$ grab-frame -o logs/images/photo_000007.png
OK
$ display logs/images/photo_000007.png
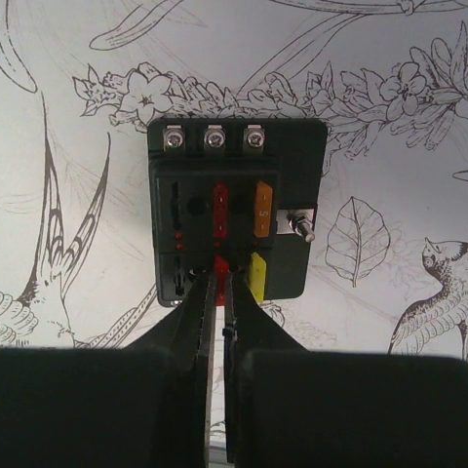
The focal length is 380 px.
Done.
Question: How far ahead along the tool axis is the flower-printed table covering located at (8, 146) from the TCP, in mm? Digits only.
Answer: 34

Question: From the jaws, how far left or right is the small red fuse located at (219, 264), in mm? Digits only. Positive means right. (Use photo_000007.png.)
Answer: +4

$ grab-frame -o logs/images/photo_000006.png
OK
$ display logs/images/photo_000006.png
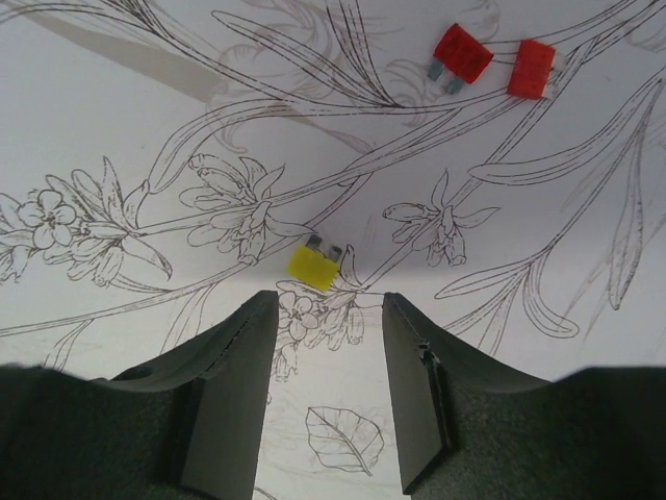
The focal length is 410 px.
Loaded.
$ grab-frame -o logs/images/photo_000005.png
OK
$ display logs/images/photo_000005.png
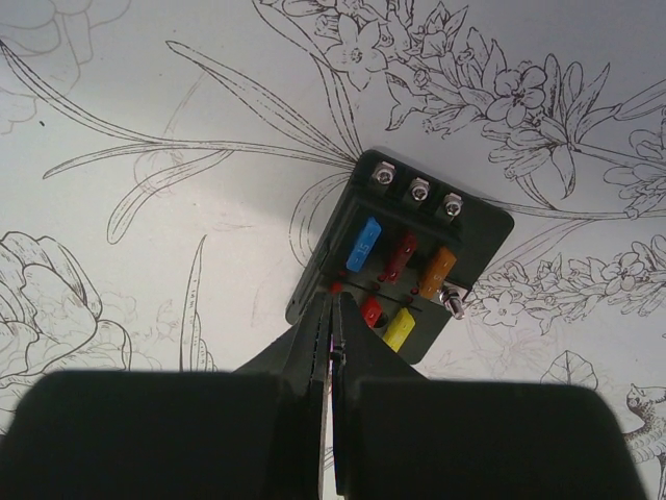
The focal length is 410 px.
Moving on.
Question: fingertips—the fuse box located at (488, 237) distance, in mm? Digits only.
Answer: 77

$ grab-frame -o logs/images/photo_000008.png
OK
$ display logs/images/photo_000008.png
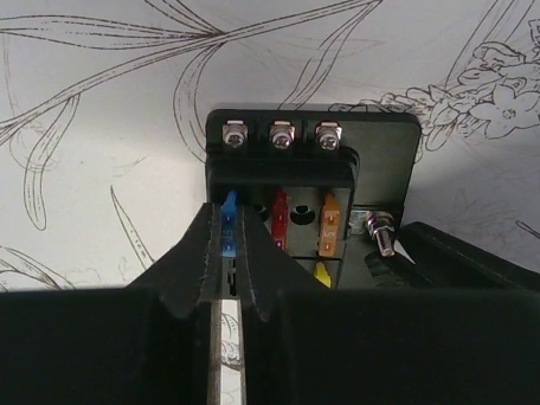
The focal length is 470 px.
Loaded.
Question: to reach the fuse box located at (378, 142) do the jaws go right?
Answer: yes

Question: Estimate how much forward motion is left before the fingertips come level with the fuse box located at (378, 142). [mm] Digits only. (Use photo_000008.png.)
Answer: 20

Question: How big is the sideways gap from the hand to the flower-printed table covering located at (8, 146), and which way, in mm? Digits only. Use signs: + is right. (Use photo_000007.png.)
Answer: -75

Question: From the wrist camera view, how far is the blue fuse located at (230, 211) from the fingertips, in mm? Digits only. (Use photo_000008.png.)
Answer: 9

